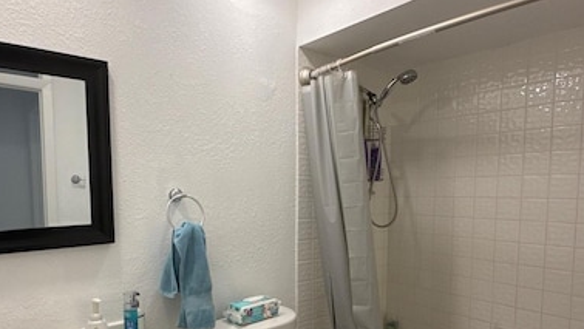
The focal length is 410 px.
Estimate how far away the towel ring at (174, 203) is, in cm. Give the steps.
Endpoints: (165, 213), (205, 213)
Physical size ≈ 15.4 cm
Size in pixels = 205 - 165 = 40 px
Distance from the camera = focal length × physical size / size in pixels = 410 × 15.4 / 40 = 157.8 cm
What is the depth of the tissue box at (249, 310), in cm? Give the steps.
Endpoints: (225, 316), (279, 303)
Physical size ≈ 21.8 cm
Size in pixels = √((279 - 225)² + (316 - 303)²) = 56 px
Distance from the camera = focal length × physical size / size in pixels = 410 × 21.8 / 56 = 159.6 cm
